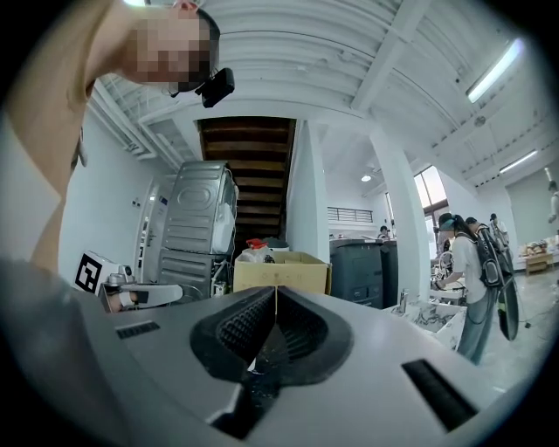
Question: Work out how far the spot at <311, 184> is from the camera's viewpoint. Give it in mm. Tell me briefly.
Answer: 1167 mm from the camera.

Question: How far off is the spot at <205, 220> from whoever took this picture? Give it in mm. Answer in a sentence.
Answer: It's 984 mm away.

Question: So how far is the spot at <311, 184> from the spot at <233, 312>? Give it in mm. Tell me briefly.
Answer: Close to 1214 mm.

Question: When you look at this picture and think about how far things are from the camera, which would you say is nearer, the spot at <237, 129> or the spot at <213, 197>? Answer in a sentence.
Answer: The spot at <213, 197> is closer to the camera.

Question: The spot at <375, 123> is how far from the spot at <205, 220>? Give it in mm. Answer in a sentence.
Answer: I'd say 2154 mm.

